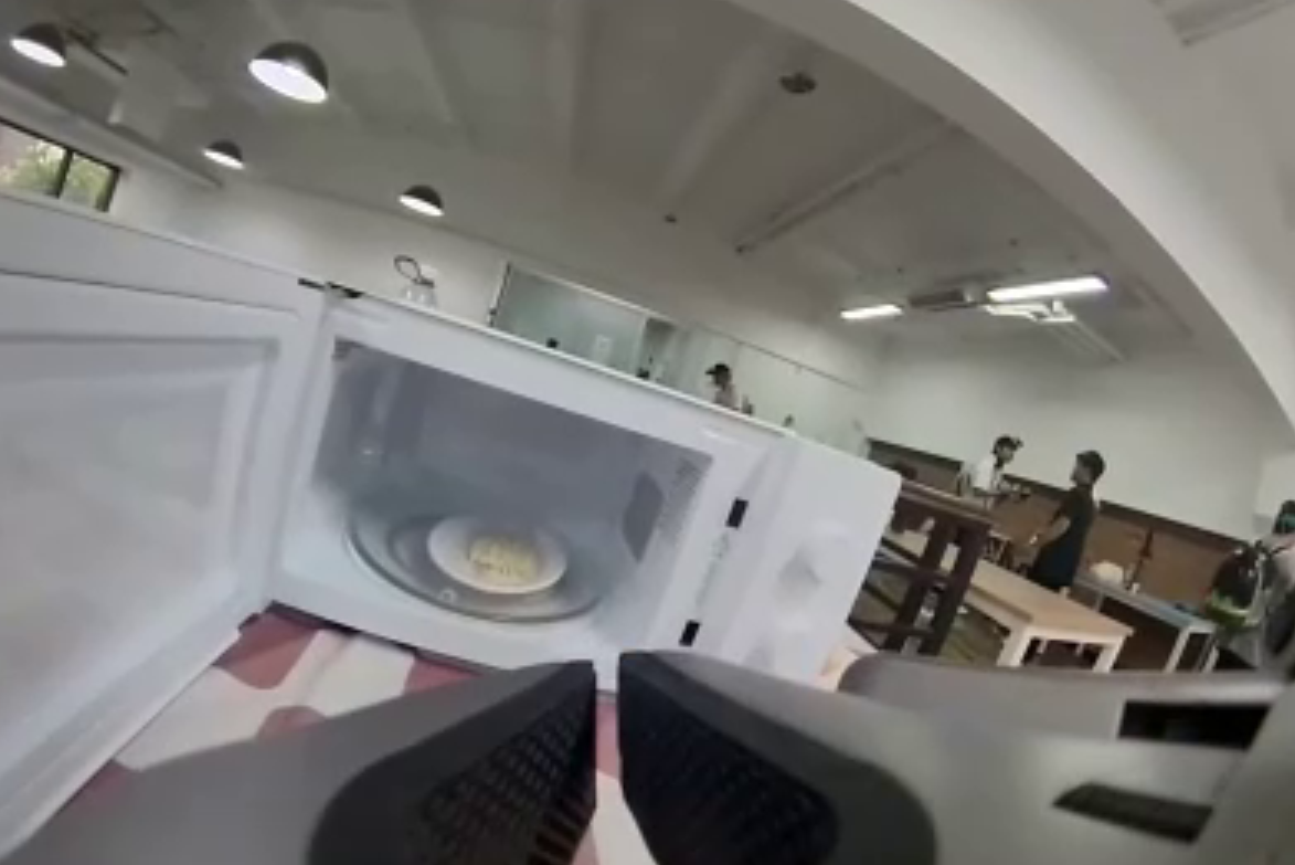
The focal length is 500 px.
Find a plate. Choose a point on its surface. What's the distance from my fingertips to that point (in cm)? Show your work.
Where the fingertips would meet: pixel (617, 648), depth ≈ 11.0 cm
Plate: pixel (455, 541), depth ≈ 43.8 cm
Forward = object depth − fingertip depth = 43.8 − 11.0 = 32.8 cm
Right of the fingertips ≈ -12.4 cm
Down from the fingertips ≈ 5.8 cm
Total distance = √(forward² + right² + down²) = √(32.8² + (-12.4)² + 5.8²) = 35.5 cm
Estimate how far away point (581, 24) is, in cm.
232.6
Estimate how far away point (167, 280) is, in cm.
16.0
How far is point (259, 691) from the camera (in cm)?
25.7
